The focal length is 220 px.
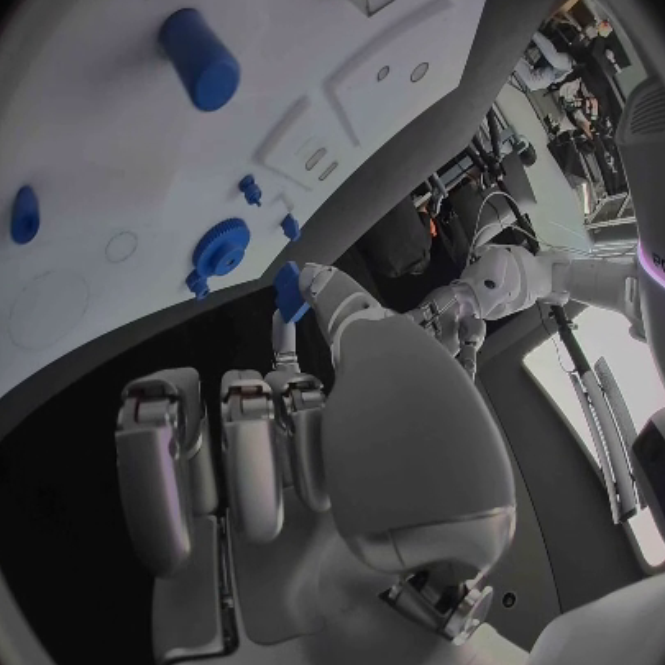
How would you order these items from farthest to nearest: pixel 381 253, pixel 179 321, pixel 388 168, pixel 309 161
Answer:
pixel 381 253, pixel 388 168, pixel 179 321, pixel 309 161

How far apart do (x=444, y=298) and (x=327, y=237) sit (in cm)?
27.6

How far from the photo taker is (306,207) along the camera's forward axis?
27.7 centimetres

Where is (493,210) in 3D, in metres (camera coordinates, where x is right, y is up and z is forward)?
(1.076, 0.676, 1.171)

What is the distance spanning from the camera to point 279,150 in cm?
14.4

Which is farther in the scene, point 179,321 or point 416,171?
point 416,171

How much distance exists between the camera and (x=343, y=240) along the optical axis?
2.070ft

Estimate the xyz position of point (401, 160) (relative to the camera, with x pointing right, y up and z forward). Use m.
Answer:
(0.126, 0.260, 0.355)

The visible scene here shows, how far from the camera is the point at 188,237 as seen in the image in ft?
0.501

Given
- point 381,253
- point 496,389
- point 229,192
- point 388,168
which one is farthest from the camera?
point 496,389

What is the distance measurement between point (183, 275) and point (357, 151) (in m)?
0.219

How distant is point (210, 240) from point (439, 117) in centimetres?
36.8

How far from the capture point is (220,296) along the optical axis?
0.315 meters

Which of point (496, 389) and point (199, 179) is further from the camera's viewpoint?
point (496, 389)

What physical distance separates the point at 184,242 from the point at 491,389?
2.394 meters

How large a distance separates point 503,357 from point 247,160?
2.674 metres

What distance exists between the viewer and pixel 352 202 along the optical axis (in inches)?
15.74

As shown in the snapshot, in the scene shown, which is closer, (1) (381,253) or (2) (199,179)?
(2) (199,179)

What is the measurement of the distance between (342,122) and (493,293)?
302mm

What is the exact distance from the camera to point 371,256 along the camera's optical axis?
147.5cm

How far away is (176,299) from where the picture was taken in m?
0.205

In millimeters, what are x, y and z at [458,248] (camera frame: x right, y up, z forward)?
(1386, 758, 2134)

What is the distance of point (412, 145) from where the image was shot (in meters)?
0.325
